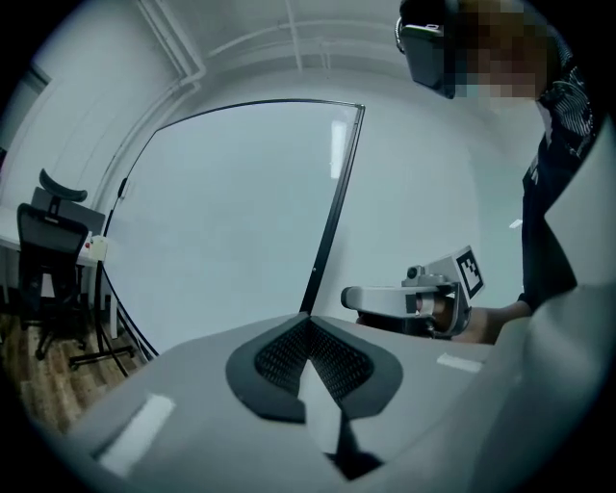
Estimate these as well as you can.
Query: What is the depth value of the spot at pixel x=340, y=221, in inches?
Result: 27.2 inches.
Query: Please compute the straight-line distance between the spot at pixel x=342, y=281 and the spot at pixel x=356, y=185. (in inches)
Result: 19.7 inches.
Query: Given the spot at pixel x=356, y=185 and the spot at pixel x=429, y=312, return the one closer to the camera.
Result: The spot at pixel x=429, y=312.
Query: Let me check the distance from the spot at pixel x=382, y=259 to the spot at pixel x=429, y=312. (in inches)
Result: 21.6 inches.
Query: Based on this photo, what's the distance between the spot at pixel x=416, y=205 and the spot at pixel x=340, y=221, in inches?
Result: 17.0 inches.
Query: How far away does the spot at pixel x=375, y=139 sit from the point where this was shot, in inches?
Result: 30.3 inches.
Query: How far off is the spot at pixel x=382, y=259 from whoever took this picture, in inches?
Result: 24.9 inches.
